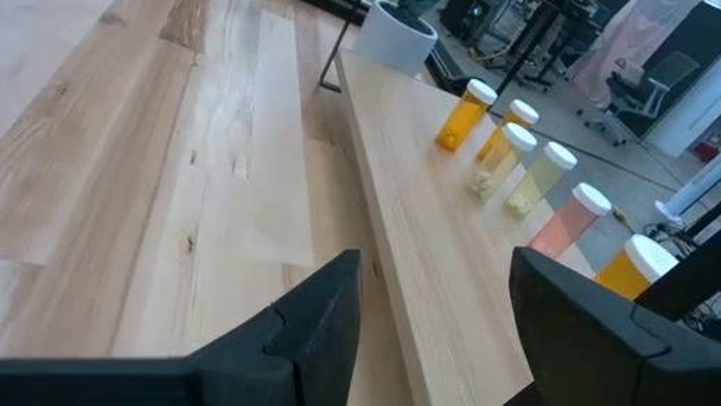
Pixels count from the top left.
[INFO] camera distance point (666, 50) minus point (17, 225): 133.4 in.
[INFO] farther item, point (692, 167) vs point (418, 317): Point (692, 167).
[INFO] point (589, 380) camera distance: 2.7 in.
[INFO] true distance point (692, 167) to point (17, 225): 197.7 in.
